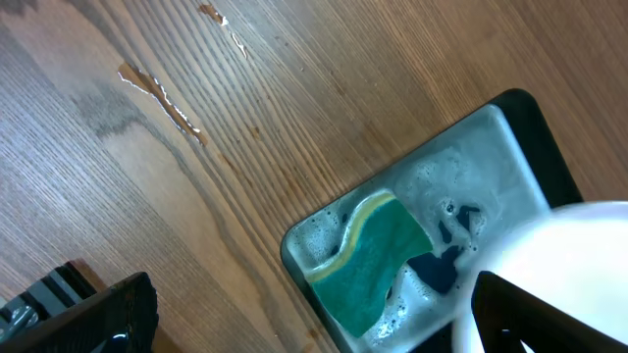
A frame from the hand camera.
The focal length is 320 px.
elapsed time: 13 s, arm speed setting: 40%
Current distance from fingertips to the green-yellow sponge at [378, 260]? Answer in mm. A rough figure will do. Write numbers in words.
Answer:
one hundred ninety-one millimetres
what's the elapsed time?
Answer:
13 s
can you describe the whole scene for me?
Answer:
the camera looks down at a wooden surface with visible grain and a couple of chipped or cracked spots. a dark tray with soapy-looking liquid sits on it, with a green and yellow sponge inside. a blurry white rounded object covers part of the tray, and dark gripper parts show along the bottom edge.
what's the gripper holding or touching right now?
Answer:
it looks like it's holding a white, rounded object at the right, which is only partly in view.
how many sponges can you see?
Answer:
just one
